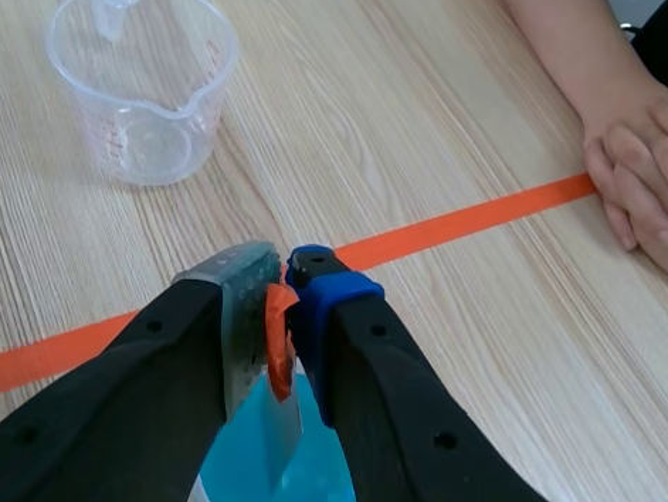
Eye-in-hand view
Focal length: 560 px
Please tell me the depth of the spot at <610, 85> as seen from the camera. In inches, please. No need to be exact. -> Roughly 18 inches from the viewpoint.
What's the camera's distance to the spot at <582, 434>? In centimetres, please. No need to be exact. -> It's about 33 centimetres away.
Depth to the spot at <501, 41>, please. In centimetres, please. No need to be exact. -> That's 51 centimetres.
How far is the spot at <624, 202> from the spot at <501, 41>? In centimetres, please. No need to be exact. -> Just about 20 centimetres.
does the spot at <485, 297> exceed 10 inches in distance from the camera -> yep
